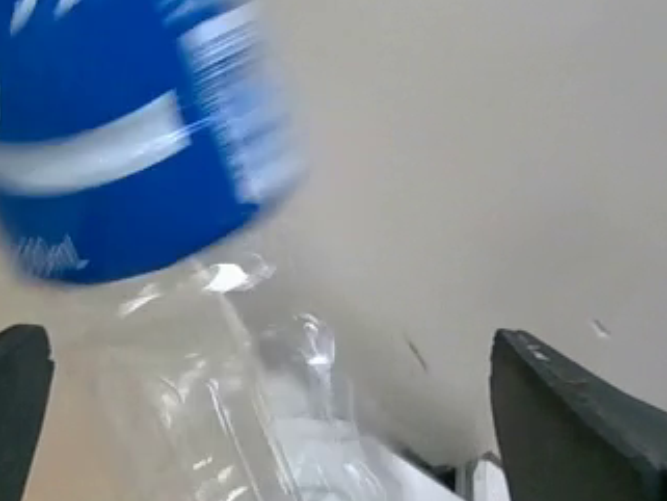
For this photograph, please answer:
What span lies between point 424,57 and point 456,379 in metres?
0.299

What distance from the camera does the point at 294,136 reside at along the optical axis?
1.979ft

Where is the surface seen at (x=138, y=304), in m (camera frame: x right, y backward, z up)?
(-0.071, -0.292, -0.020)

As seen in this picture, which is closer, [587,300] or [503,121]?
[503,121]

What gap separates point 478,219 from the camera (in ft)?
2.047

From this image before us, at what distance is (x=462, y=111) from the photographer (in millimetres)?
574

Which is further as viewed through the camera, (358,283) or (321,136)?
(358,283)

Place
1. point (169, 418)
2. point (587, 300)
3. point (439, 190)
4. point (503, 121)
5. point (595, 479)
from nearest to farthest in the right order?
point (595, 479), point (169, 418), point (503, 121), point (439, 190), point (587, 300)

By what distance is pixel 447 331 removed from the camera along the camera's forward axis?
0.691 m

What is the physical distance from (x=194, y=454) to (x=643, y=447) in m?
0.210

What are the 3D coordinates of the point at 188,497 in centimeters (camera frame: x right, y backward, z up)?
(-4.9, -27.4, -8.4)

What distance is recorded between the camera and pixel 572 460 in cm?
10.6

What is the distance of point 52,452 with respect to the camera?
0.318 m

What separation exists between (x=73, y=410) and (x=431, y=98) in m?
0.355

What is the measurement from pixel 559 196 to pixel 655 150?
71 millimetres

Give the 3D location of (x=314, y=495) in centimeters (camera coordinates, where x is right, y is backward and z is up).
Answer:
(-1.4, -60.4, -18.2)

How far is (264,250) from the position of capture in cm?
66.6

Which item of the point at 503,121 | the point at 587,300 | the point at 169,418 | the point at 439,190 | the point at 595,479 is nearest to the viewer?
the point at 595,479

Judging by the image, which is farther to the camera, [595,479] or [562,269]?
[562,269]

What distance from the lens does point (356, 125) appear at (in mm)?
592

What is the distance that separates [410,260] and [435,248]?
0.023 metres

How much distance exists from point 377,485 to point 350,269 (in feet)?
0.573

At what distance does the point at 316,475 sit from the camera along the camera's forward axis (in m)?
0.618
